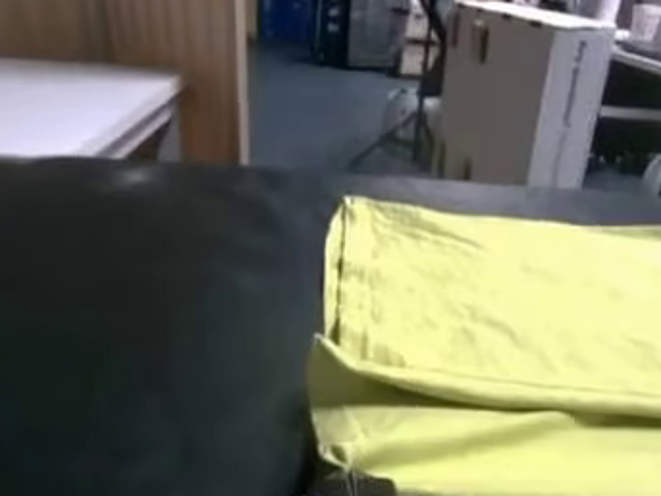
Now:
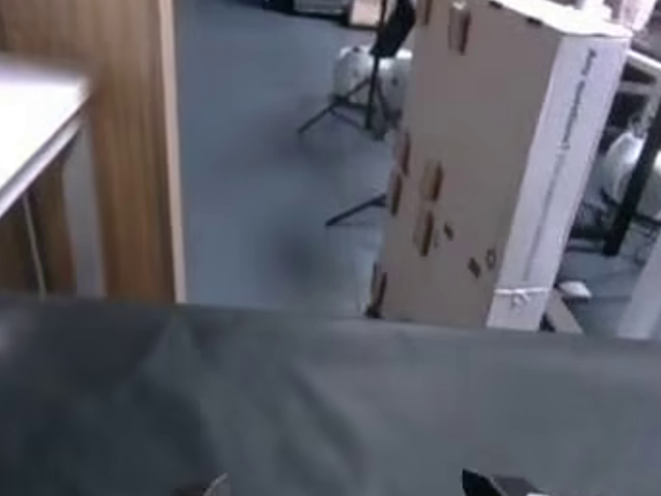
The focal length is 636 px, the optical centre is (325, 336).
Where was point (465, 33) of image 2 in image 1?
[484, 45]
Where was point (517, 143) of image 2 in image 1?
[527, 126]
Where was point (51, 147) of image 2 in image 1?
[152, 121]
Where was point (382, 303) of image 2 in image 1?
hidden
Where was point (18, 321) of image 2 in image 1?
[155, 170]
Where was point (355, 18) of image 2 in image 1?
[404, 69]
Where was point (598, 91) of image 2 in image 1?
[591, 76]
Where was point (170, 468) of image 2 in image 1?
[252, 221]
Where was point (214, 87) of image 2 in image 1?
[274, 130]
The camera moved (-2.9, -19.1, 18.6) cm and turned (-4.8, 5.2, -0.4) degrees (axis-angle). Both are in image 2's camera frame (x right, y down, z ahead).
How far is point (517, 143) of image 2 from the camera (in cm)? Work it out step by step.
In image 1: (527, 126)
Lens distortion: small
With the camera's turn undone = (527, 126) rotated by (4.8, -5.2, 0.4) degrees = (472, 72)
Shift in y = 72 - 143 = -71 px
Pixels from centre = 72 - 336 = -264 px
Depth = (focal length * move down - pixels from centre * move ahead) / shift = (636 * (-19.1) - (-264) * 18.6) / (-71) = (-12147.6 - (-4910.4)) / (-71) = -7237.2 / (-71) = 101.9 cm
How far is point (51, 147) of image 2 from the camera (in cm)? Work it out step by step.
In image 1: (152, 121)
Lens distortion: small
With the camera's turn undone = (152, 121) rotated by (4.8, -5.2, 0.4) degrees = (83, 51)
Shift in y = 51 - 147 = -96 px
Pixels from centre = 51 - 336 = -285 px
Depth = (focal length * move down - pixels from centre * move ahead) / shift = (636 * (-19.1) - (-285) * 18.6) / (-96) = (-12147.6 - (-5301)) / (-96) = -6846.6 / (-96) = 71.3 cm
